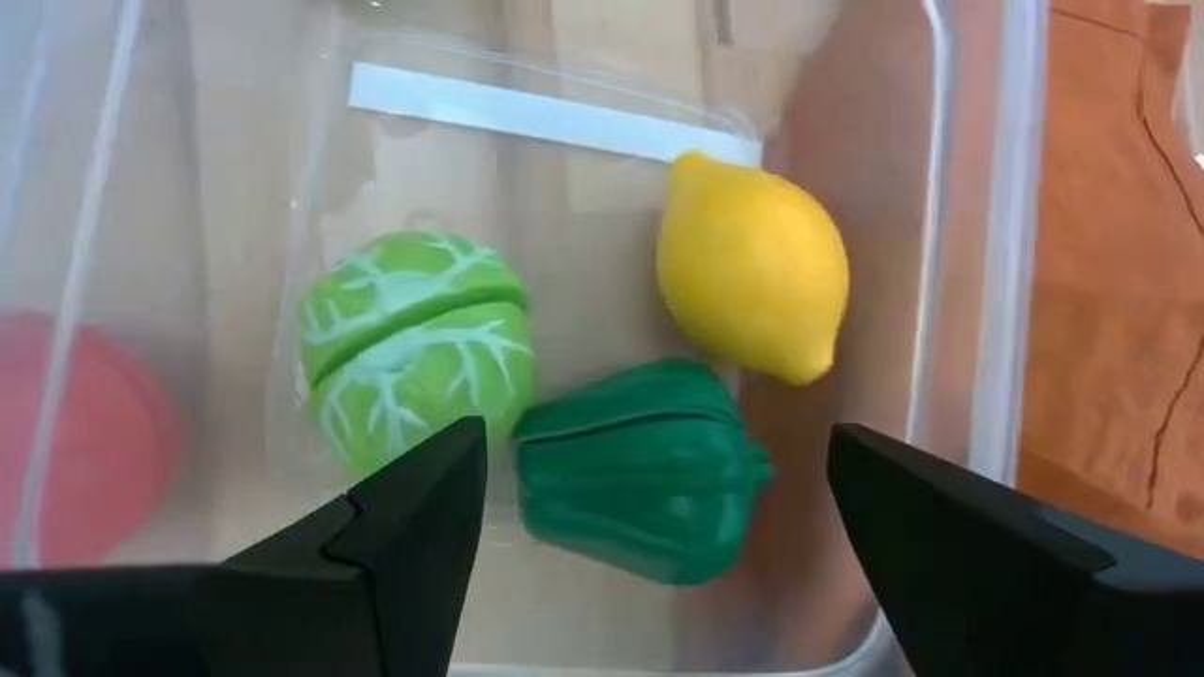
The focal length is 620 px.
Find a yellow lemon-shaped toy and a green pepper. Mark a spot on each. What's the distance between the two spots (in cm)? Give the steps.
Yellow lemon-shaped toy: at (749, 247), depth ≈ 13.6 cm
Green pepper: at (646, 471), depth ≈ 12.5 cm
Gap across the image ≈ 5.3 cm
Depth gap = 13.6 - 12.5 = 1.1 cm
Total distance = sqrt(gap across the image^2 + depth gap^2) = sqrt(5.3^2 + 1.1^2) = 5.4 cm
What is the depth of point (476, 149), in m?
0.164
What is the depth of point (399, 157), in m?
0.159
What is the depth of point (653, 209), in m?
0.174
